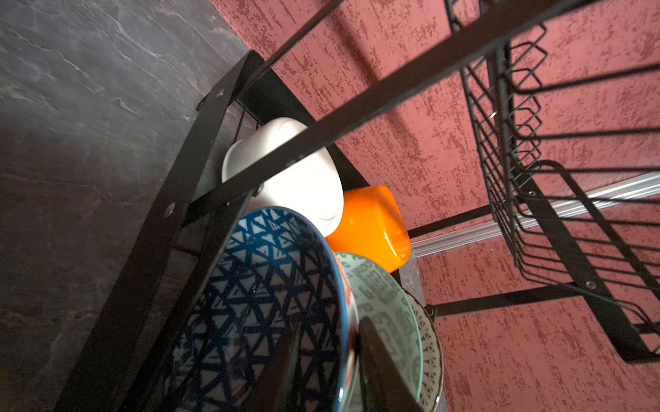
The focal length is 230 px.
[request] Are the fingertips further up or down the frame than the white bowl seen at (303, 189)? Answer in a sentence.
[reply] In the frame, the fingertips appear further down.
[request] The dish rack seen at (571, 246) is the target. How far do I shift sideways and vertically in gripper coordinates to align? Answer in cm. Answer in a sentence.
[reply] Aligning the claw with the dish rack seen at (571, 246) in gripper coordinates takes 24 cm to the right and 5 cm down.
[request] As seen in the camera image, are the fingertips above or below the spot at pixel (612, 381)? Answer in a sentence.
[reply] The fingertips appear above the spot at pixel (612, 381) in the camera image.
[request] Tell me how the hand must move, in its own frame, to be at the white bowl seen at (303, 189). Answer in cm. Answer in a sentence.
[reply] Head 1 cm to the left, 2 cm up and 10 cm forward.
